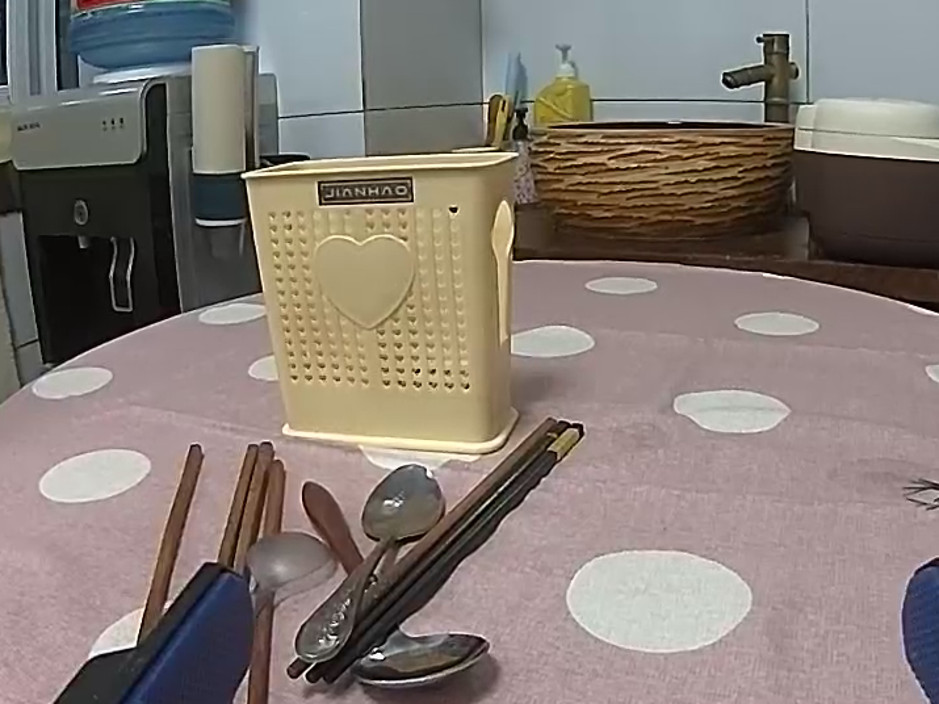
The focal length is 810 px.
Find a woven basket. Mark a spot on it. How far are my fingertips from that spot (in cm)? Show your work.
Where the fingertips would meet: at (582, 560), depth ~ 12.9 cm
Woven basket: at (613, 179), depth ~ 99.6 cm
Forward = object depth - fingertip depth = 99.6 - 12.9 = 86.7 cm
Right of the fingertips ~ 4.6 cm
Down from the fingertips ~ -23.4 cm
Distance = sqrt(forward**2 + right**2 + down**2) = sqrt(86.7**2 + 4.6**2 + (-23.4)**2) = 89.9 cm
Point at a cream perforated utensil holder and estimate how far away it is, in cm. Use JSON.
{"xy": [380, 256], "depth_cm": 40.8}
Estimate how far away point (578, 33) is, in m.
1.381
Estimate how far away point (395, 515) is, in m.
0.350
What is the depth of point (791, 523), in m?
0.353
